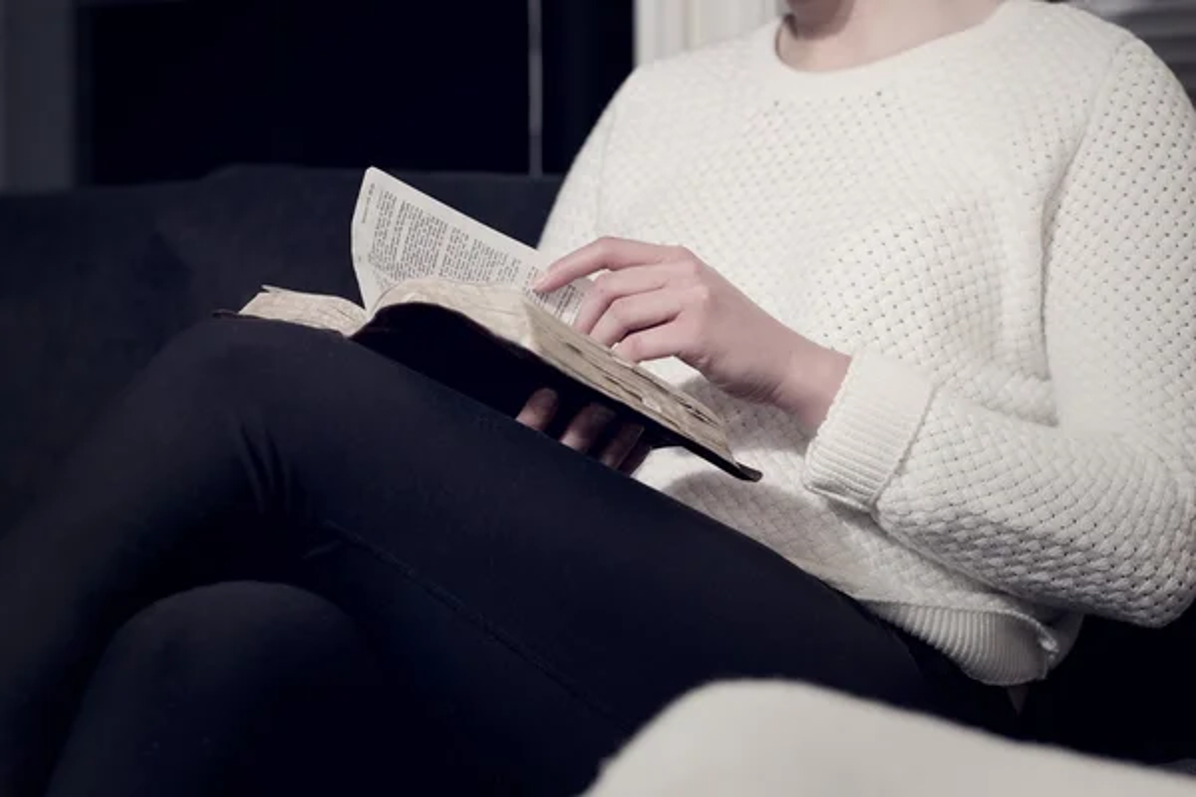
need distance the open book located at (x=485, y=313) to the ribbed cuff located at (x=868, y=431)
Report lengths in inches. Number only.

10.2

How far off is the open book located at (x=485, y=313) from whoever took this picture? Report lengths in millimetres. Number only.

1178

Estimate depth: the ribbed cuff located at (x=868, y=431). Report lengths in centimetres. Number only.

131.7

